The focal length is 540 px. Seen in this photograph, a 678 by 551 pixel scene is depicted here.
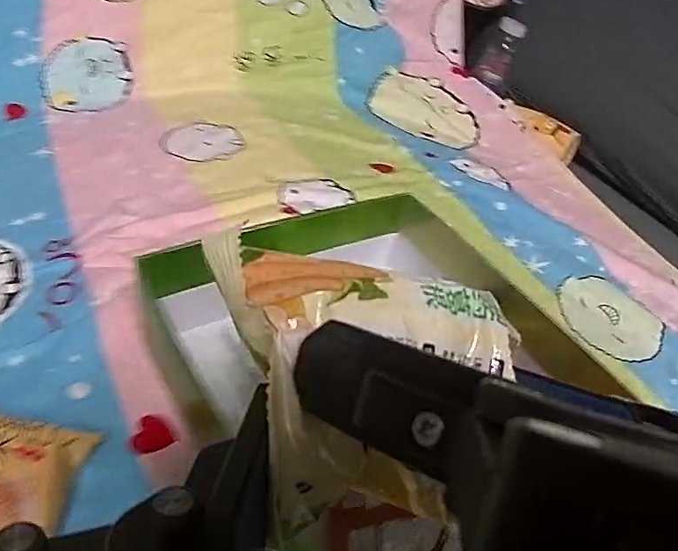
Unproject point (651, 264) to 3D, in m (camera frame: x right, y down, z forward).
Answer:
(0.375, -0.013, 0.572)

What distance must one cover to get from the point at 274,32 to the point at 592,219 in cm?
46.0

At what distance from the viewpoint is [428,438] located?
7.6 centimetres

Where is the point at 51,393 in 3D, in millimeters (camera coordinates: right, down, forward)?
(-172, 70, 283)

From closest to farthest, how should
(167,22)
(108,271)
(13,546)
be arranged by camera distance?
(13,546) → (108,271) → (167,22)

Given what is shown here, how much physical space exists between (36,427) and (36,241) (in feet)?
0.612

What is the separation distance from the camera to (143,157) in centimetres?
47.6

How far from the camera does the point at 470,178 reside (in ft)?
1.910

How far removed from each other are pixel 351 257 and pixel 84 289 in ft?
0.637

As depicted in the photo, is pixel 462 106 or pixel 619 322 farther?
pixel 462 106

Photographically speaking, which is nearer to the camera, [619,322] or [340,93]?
[619,322]

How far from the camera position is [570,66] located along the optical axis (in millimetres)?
720

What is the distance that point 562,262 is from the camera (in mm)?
509

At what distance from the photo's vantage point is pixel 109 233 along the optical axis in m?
0.393

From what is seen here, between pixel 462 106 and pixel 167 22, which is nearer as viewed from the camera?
pixel 167 22

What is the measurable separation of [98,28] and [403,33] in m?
0.420

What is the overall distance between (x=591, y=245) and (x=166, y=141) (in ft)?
1.521

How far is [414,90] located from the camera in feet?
2.349

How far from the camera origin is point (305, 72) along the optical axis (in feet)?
2.118

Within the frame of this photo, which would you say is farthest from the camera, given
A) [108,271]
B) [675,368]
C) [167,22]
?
[167,22]

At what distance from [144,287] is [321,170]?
0.925 ft

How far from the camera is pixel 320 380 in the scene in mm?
95

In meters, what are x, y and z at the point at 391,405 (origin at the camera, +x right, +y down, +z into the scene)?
(0.008, 0.020, 0.081)
